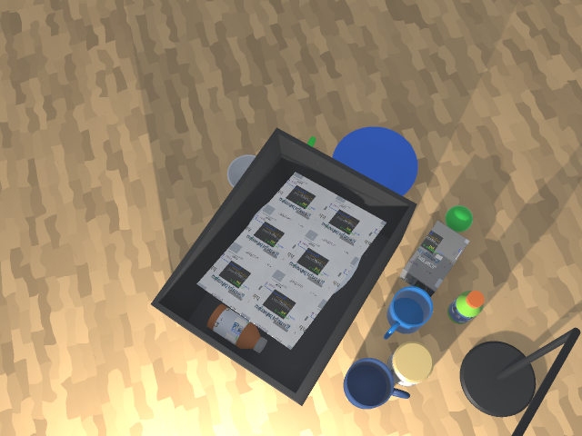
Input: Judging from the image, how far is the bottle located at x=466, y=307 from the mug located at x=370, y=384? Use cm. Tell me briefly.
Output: Just about 24.3 cm.
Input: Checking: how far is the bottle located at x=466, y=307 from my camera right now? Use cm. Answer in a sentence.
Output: The bottle located at x=466, y=307 sits about 106.9 cm away.
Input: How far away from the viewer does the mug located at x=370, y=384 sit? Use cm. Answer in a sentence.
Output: That's 113.4 cm.
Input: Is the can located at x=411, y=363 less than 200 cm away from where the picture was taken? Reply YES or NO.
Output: YES.
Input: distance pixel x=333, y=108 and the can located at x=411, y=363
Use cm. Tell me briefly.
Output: Approximately 61.8 cm.
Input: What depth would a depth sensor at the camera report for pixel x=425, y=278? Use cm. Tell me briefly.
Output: 113.8 cm, roughly.
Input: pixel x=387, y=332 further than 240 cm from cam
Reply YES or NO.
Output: NO.
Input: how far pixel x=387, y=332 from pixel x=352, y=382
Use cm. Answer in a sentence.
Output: That's roughly 13.1 cm.
